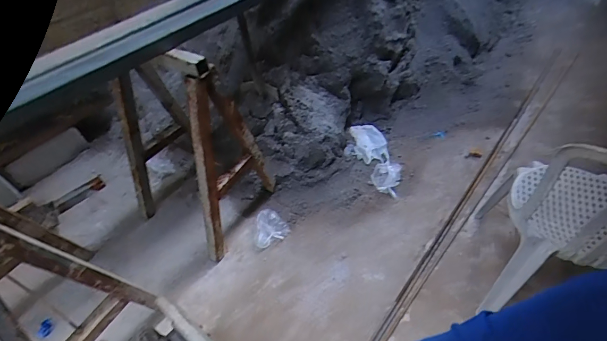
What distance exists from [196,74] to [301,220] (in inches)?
33.44

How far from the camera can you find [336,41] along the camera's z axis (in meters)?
1.828

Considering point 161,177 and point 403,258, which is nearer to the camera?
point 403,258

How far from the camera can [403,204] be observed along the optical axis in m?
1.725

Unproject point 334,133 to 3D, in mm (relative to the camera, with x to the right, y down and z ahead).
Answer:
(157, -190, 1822)

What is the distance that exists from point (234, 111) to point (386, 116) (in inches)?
43.20

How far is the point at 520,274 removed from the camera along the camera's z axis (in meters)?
1.158

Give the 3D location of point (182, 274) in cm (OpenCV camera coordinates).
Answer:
(-52.0, 44.9, 152.5)

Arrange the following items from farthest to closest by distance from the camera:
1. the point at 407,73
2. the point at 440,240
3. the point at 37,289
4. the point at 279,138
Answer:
the point at 407,73 > the point at 279,138 > the point at 440,240 > the point at 37,289

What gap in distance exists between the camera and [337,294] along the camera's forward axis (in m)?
1.437

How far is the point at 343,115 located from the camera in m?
2.005

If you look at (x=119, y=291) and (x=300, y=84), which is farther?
(x=300, y=84)

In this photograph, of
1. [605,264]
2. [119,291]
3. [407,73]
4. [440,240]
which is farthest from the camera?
[407,73]

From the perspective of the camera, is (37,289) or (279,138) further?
(279,138)

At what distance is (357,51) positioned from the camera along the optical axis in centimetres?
184.9

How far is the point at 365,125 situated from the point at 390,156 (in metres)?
0.249

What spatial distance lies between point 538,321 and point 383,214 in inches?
52.80

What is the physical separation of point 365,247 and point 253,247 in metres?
0.507

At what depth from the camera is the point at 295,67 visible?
5.818 ft

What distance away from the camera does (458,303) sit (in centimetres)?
138.6

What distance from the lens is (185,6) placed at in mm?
1307

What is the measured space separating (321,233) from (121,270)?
890mm

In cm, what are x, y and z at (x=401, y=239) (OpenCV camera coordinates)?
(44.2, 31.2, 160.8)
